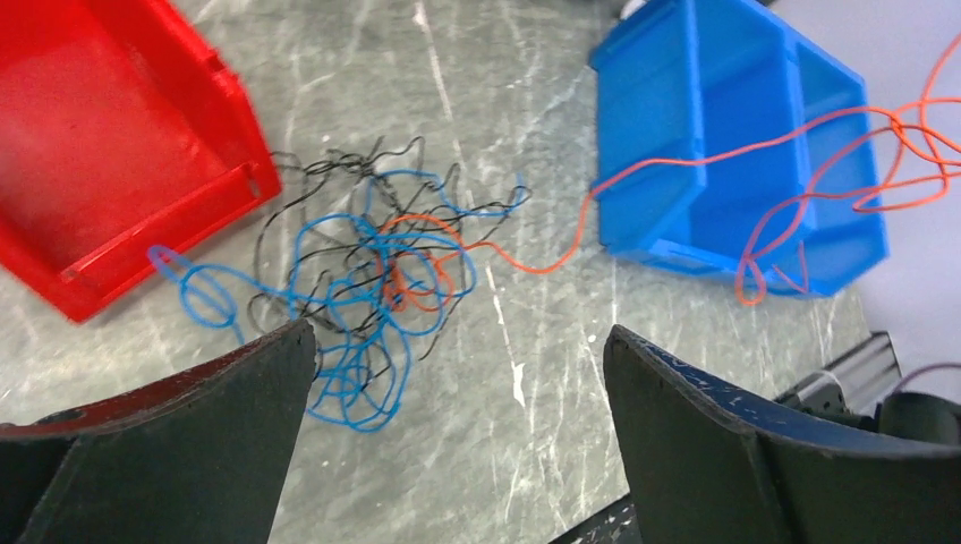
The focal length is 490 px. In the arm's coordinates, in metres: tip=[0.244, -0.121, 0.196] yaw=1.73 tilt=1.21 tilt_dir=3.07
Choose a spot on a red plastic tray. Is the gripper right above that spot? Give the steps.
Red plastic tray: pixel (135, 158)
Going straight down, the gripper lands at: (320, 367)
Offset right in the picture ~ -0.113 m
Offset up in the picture ~ 0.109 m
Picture right, in the arm's axes = (cos(yaw), sin(yaw)) = (cos(1.73), sin(1.73)) = (-0.159, 0.987)
Picture up, in the arm's axes = (-sin(yaw), cos(yaw)) = (-0.987, -0.159)
Move = offset right * picture right + offset up * picture up = -0.113 * (-0.159, 0.987) + 0.109 * (-0.987, -0.159) = (-0.090, -0.129) m
Target = tip + move = (0.244, -0.121) + (-0.090, -0.129) = (0.154, -0.250) m
Length of the move = sqrt((-0.090)**2 + (-0.129)**2) = 0.157 m
Lined up (within 0.02 m)? 0.157 >= 0.02, so no
